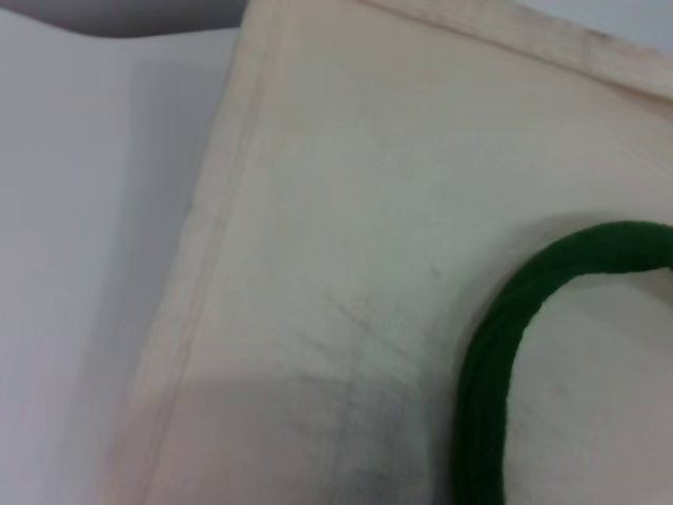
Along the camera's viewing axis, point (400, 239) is 23.9cm out.
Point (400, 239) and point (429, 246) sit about 1.2cm from each other.
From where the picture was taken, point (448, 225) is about 24.3cm away.
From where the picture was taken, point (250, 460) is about 21.8cm away.
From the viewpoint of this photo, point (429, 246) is 24.1cm away.
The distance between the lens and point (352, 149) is 23.9cm.
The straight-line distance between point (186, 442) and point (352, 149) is 11.9cm.
